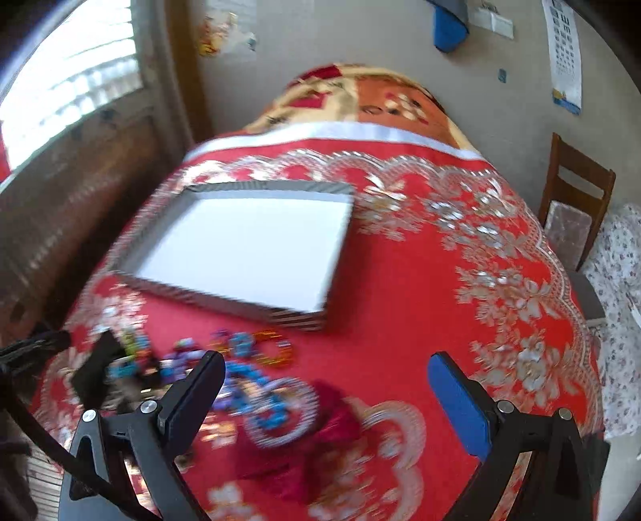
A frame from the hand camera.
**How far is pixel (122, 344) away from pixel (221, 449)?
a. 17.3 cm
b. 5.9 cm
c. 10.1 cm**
a

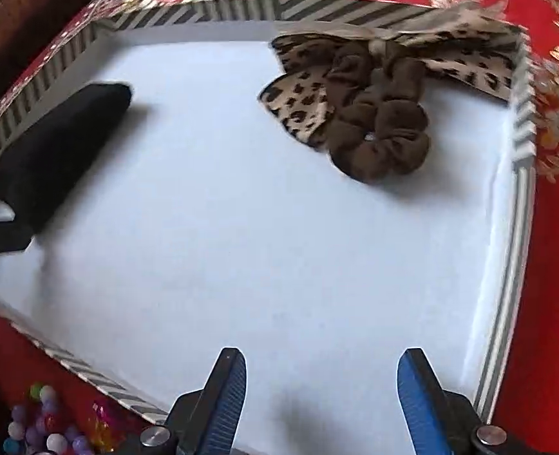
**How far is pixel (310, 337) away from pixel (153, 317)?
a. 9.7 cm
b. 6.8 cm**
b

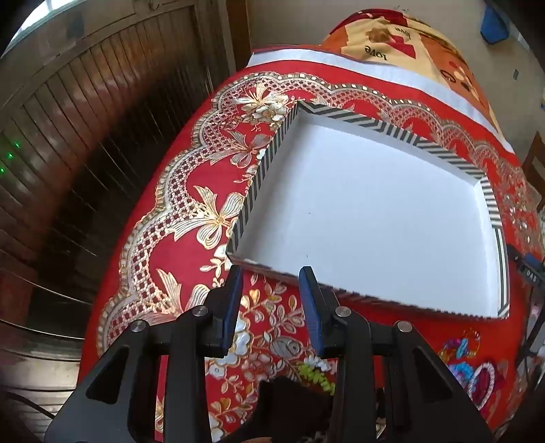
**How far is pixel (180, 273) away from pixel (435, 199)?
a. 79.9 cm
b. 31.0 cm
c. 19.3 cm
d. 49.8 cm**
b

